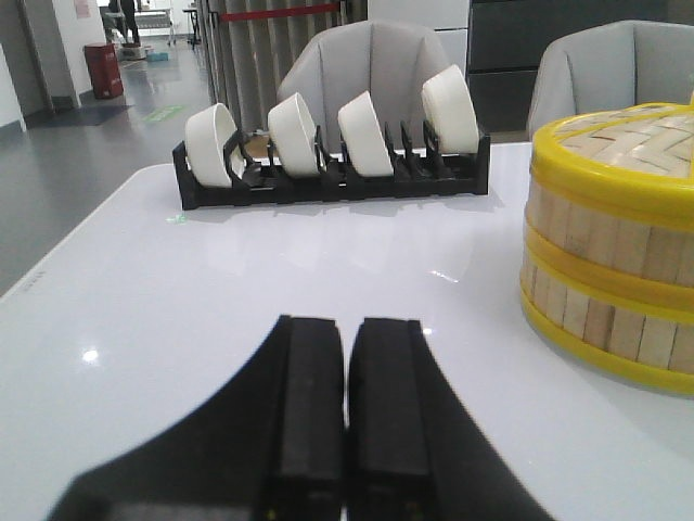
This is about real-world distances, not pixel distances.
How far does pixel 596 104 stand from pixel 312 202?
63.6 cm

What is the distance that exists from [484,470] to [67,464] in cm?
33.3

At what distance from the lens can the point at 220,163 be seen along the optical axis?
0.678 metres

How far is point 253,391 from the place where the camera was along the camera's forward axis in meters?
0.086

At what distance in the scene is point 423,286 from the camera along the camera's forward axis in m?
0.492

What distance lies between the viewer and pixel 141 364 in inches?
16.17

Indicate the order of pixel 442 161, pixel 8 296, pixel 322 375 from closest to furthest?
pixel 322 375 → pixel 8 296 → pixel 442 161

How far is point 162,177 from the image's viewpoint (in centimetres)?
82.7

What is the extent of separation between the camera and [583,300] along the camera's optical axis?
0.367 metres

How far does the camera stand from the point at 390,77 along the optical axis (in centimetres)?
148.9

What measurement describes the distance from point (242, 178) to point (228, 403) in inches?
25.80

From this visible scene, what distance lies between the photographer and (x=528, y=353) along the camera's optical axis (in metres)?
0.396

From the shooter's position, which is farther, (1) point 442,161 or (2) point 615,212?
(1) point 442,161

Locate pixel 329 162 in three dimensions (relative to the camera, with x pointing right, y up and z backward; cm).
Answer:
(-2.7, 10.6, -76.1)

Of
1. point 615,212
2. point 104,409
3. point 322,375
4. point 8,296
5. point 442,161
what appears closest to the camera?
point 322,375

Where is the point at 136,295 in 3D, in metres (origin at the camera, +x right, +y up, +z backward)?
(-0.201, -0.056, -0.507)

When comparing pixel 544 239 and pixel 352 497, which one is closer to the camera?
pixel 352 497

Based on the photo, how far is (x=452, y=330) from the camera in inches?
16.81

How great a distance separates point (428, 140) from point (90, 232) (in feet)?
1.504

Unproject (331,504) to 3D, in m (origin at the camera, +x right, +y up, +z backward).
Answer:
(-0.002, -0.037, -0.073)

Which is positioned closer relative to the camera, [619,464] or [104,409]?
[619,464]

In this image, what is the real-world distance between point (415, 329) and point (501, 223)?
523mm

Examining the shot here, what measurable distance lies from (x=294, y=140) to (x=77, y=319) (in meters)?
0.332
